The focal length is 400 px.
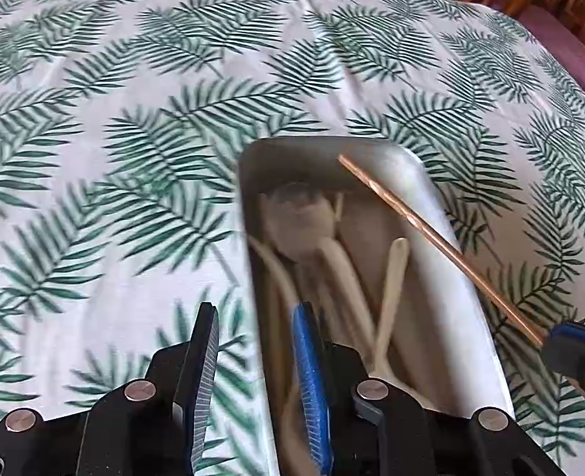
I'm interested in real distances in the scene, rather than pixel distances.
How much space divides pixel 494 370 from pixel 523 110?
390mm

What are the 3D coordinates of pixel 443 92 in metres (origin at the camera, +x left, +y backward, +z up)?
(-0.175, -0.409, 0.161)

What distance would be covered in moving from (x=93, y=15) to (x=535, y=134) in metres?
0.565

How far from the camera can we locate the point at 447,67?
0.446 meters

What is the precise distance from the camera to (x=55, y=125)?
0.950 ft

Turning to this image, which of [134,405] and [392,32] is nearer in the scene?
[134,405]

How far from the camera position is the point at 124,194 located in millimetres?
264

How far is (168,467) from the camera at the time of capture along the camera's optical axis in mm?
69

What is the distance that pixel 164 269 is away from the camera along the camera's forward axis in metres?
0.240

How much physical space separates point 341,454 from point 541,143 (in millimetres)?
460

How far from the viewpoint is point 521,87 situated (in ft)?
1.536

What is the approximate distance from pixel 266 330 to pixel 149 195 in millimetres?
128

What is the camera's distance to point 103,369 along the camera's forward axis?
0.199 metres

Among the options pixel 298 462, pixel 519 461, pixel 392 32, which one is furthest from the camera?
pixel 392 32

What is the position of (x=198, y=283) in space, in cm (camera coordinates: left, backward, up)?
(5.7, -23.9, -2.8)

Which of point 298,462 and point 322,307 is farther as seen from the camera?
point 322,307

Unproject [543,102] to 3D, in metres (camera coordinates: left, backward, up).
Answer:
(-0.359, -0.460, 0.182)

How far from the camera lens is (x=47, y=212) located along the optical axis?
245 mm

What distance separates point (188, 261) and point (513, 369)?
0.774 feet

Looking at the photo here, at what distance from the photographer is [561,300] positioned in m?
0.281

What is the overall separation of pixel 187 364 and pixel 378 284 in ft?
0.599

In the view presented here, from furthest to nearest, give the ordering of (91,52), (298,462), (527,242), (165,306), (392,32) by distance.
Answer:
(392,32) → (91,52) → (527,242) → (165,306) → (298,462)

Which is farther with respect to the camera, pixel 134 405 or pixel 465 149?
pixel 465 149
